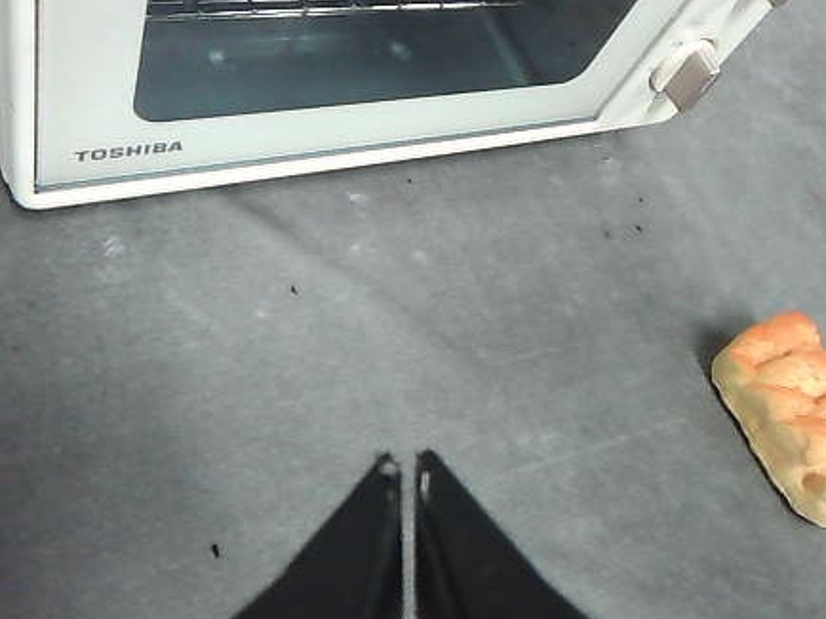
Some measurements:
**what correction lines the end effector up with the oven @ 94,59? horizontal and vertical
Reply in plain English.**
Move 0.103 m to the left and 0.037 m up to align with the oven @ 94,59.

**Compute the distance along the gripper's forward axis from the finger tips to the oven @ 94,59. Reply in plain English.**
The oven @ 94,59: 0.175 m.

